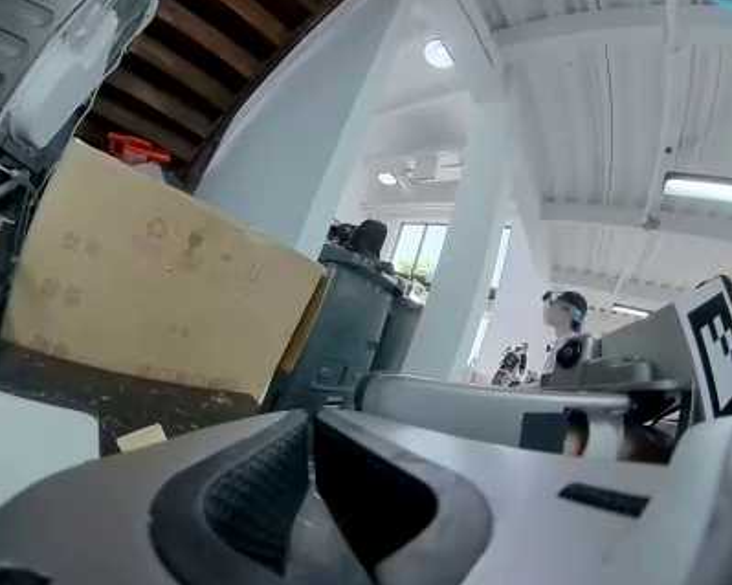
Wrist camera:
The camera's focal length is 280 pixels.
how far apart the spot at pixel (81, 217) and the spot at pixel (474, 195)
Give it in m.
1.56 m
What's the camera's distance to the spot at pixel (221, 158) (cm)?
169 cm
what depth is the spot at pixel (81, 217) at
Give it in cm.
24 cm
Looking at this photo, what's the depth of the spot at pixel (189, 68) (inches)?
45 in
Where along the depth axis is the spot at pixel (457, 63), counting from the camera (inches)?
51 in
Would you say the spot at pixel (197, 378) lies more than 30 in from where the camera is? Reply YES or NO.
NO
